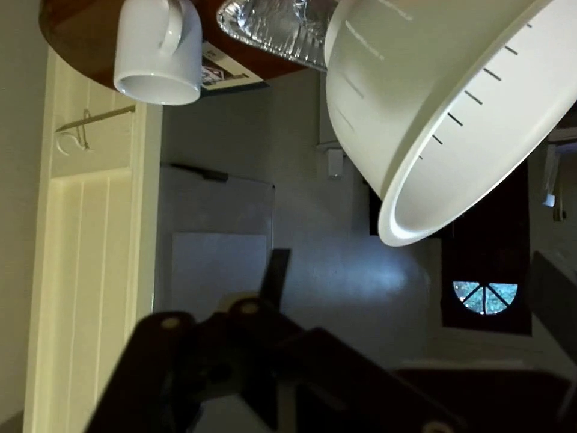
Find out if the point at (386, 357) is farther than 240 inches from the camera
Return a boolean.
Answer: false
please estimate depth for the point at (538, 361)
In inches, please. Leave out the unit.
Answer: 153.3
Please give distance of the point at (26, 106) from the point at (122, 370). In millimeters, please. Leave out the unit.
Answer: 1886
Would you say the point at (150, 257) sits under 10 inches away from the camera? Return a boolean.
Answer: false
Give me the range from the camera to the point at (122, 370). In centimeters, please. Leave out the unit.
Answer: 9.4
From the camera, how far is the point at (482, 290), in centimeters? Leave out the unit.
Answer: 419.2
